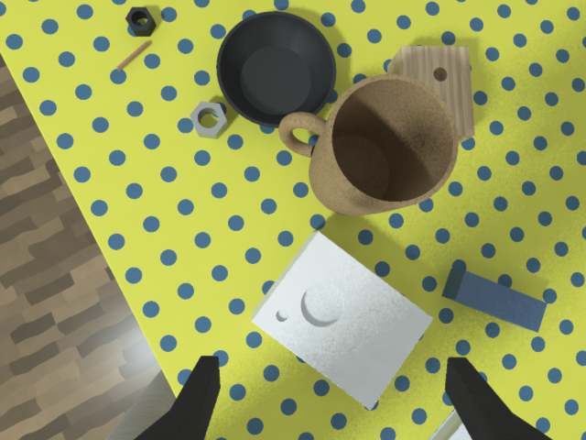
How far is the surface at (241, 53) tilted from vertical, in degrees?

40°

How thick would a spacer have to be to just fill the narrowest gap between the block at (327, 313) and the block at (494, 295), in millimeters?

27 mm

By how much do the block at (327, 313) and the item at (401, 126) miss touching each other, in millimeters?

22 mm

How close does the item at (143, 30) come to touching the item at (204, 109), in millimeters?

73 mm

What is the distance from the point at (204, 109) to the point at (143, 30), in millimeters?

81 mm

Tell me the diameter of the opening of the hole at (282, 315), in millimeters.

9 mm

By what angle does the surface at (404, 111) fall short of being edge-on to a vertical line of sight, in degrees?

1°

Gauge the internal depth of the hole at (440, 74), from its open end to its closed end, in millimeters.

11 mm

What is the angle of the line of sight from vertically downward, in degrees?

6°

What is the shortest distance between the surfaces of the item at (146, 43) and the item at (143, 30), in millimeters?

5 mm

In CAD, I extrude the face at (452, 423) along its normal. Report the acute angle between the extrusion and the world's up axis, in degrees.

90°

